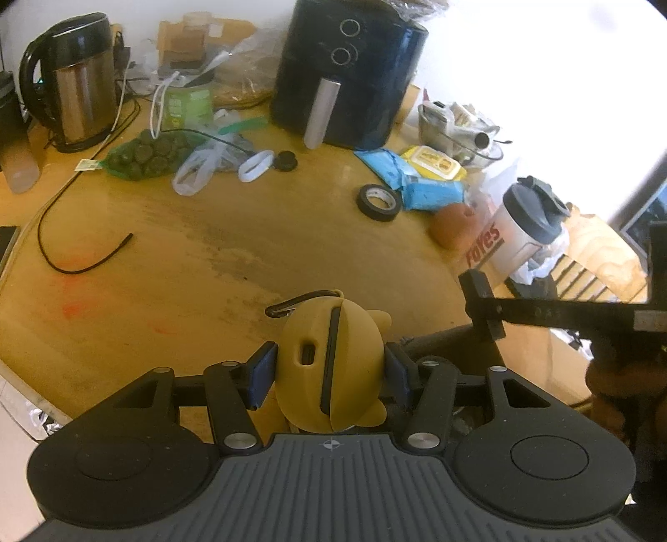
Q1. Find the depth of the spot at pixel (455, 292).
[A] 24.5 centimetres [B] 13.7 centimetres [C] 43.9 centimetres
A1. C

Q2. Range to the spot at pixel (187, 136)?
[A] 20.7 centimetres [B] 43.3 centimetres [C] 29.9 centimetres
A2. B

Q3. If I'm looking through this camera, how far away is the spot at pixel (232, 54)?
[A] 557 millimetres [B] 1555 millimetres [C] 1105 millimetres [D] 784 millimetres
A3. A

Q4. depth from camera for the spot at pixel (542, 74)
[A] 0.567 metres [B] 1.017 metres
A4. A

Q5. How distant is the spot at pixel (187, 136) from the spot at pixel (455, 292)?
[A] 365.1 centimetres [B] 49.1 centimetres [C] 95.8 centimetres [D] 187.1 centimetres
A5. B

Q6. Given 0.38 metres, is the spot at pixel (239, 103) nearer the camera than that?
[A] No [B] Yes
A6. A

